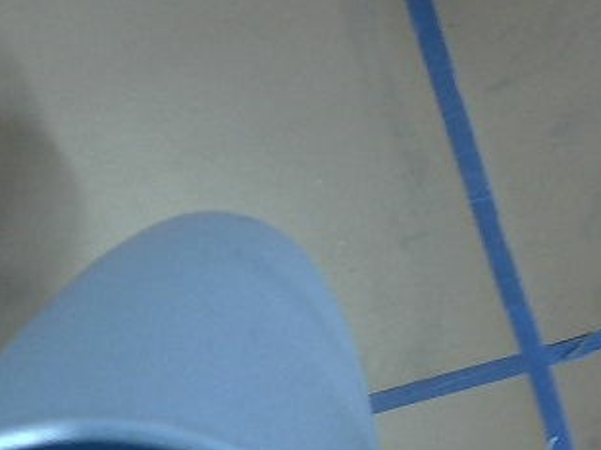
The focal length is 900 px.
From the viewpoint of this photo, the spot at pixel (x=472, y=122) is 0.35 meters away.
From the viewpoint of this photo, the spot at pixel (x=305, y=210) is 0.37 meters away.
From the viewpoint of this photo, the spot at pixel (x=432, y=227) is 0.37 meters away.
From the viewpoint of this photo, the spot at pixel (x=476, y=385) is 0.39 meters away.
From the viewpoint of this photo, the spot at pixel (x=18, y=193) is 0.38 meters away.
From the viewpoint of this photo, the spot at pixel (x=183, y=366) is 0.13 meters away.
